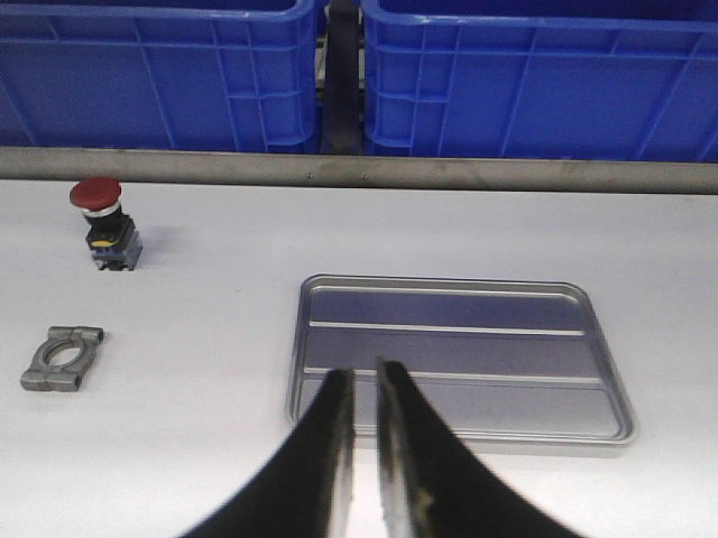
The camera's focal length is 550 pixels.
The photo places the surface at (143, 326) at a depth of 43.4 cm.
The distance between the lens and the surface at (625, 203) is 56.1 cm.
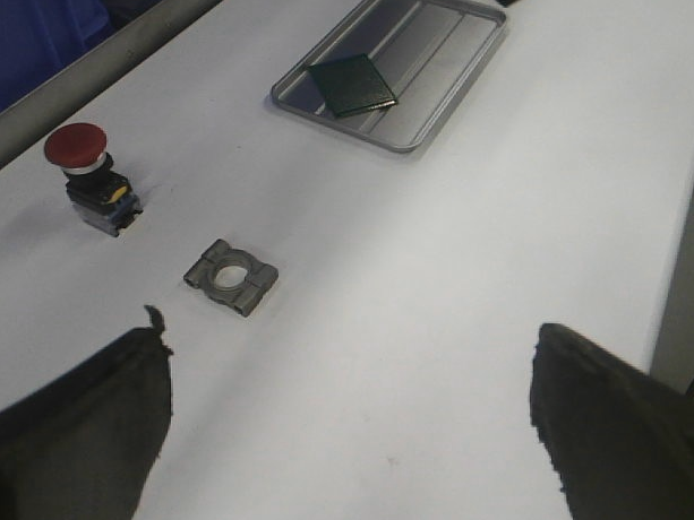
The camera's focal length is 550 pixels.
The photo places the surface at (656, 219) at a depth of 40.8 cm.
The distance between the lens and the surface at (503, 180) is 43.3 cm.
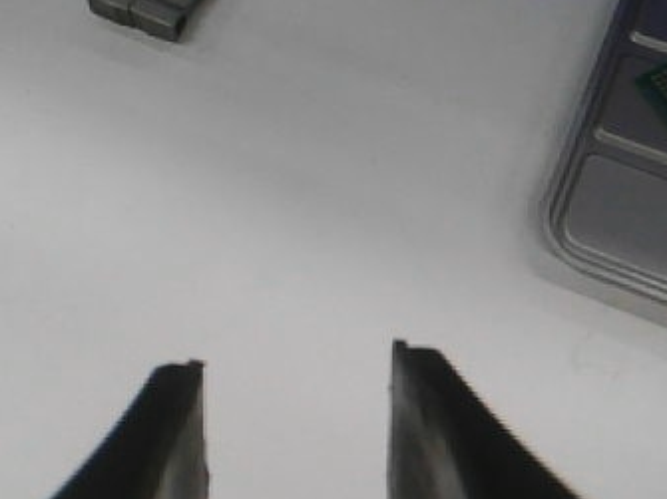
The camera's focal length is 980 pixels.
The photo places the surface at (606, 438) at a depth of 31.7 cm.
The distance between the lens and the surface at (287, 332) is 32.7 cm.
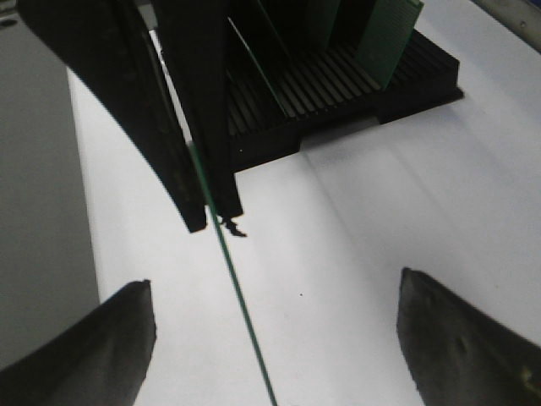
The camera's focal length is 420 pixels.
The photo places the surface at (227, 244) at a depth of 33.9 cm.
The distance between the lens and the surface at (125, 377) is 9.6 cm.
